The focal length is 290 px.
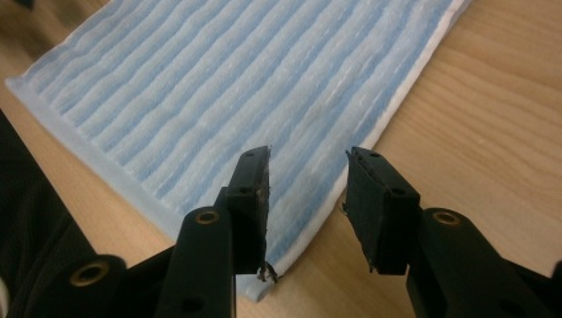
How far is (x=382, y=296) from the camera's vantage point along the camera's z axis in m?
0.133

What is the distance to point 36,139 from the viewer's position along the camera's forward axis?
208 mm

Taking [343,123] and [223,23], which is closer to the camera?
[343,123]

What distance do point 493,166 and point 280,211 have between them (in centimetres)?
11.5

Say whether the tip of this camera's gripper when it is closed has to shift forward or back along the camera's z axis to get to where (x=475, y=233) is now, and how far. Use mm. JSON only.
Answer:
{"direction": "back", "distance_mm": 49}

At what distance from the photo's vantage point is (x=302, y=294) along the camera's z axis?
13.9cm

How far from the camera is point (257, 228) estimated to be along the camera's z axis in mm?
77

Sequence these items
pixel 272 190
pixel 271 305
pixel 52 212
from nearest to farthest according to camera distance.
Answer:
pixel 271 305 < pixel 272 190 < pixel 52 212

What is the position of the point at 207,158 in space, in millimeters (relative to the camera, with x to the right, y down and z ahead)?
(-45, 0, 178)

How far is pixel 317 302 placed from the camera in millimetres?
137

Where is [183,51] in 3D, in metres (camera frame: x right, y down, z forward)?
(-0.075, -0.084, 0.223)

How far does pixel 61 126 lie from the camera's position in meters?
0.209

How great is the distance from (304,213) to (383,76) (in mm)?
102

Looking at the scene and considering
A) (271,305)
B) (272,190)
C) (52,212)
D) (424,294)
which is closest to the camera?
(424,294)

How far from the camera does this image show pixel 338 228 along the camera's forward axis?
149 millimetres

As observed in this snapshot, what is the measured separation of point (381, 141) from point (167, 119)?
0.139 m

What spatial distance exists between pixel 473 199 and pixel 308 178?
8.5 centimetres

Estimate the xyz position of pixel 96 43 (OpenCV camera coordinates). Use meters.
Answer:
(-0.157, -0.098, 0.243)

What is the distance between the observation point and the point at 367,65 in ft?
0.617

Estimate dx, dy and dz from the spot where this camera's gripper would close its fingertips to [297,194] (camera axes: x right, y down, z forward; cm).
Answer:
(0.1, 1.3, 4.7)

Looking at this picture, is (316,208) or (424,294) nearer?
(424,294)

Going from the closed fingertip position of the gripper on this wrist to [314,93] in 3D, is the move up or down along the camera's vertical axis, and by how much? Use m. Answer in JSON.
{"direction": "up", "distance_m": 0.049}

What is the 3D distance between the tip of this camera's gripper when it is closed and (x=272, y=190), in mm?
53

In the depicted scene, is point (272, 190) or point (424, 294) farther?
point (272, 190)

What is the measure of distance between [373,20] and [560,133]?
0.129 meters

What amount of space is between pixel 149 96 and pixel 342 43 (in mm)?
143

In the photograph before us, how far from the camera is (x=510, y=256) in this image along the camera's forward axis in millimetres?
132
